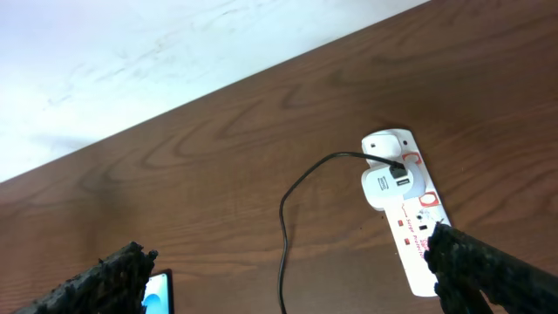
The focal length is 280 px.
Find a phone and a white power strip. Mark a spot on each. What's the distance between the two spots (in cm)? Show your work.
Phone: pixel (158, 296), depth ≈ 46.2 cm
White power strip: pixel (404, 196), depth ≈ 32.2 cm
Gap in the image plane ≈ 38.7 cm
Depth gap = 46.2 - 32.2 = 14.0 cm
Straight-line distance = √(gap in the image plane² + depth gap²) = √(38.7² + 14.0²) = 41.2 cm
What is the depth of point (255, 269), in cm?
42.0
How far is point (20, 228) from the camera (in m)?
0.70
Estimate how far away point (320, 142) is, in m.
0.45
